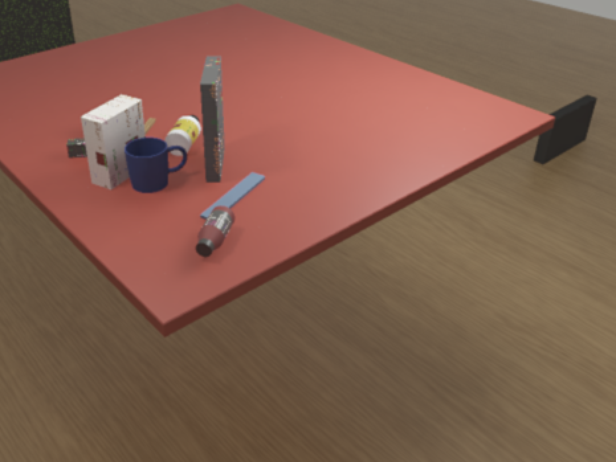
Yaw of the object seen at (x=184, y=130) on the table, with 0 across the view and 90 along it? 81 degrees
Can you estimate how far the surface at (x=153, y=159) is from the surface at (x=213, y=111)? 15.0cm
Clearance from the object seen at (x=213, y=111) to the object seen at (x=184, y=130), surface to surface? 3.5cm
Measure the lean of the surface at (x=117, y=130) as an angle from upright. 0 degrees
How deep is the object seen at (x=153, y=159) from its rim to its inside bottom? 8.3cm
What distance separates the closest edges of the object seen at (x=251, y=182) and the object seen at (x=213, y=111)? 3.9cm
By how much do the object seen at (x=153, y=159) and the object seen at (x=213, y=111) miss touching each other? 3.8cm
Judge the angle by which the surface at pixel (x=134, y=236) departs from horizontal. 0 degrees
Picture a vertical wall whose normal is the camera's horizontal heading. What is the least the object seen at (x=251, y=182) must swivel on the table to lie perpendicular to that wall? 27 degrees
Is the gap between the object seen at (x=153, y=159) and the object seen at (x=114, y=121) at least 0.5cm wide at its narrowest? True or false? true
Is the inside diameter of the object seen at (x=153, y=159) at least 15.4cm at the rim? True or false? false
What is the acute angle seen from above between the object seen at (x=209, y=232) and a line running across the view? 78 degrees
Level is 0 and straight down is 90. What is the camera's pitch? 36 degrees
